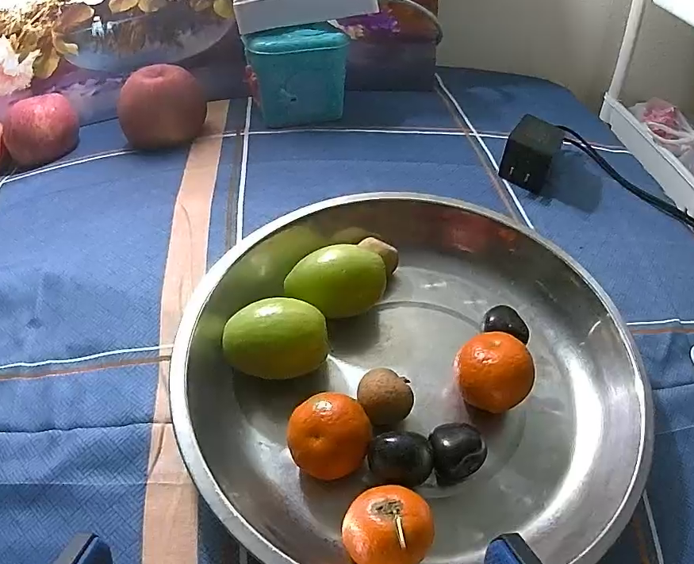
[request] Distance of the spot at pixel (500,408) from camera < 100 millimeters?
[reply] No.
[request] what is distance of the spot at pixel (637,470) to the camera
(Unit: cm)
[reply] 18.2 centimeters.
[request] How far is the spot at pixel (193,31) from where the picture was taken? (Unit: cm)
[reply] 42.4 centimeters.
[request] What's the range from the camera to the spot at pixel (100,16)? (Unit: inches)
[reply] 15.4 inches.
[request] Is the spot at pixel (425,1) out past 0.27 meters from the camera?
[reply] Yes.
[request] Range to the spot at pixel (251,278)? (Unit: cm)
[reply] 26.3 centimeters.
